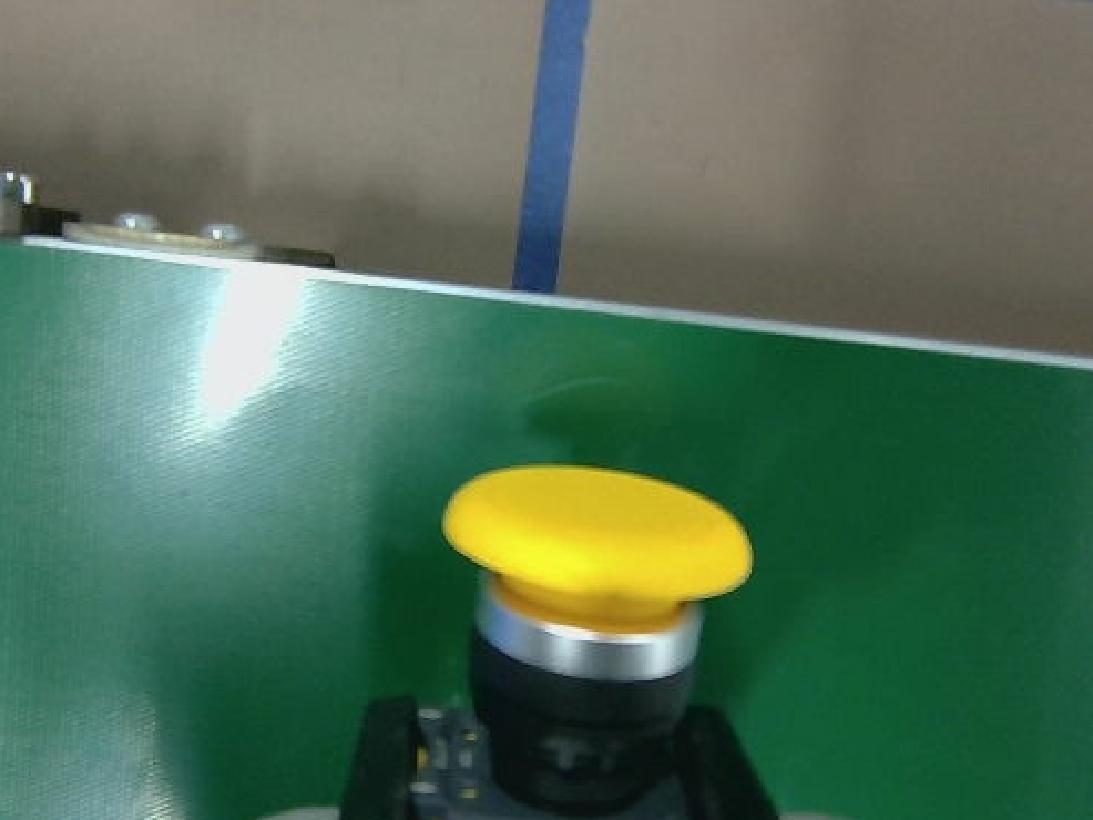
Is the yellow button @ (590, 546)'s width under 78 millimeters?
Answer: yep
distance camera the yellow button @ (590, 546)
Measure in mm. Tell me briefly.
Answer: 134 millimeters or so.
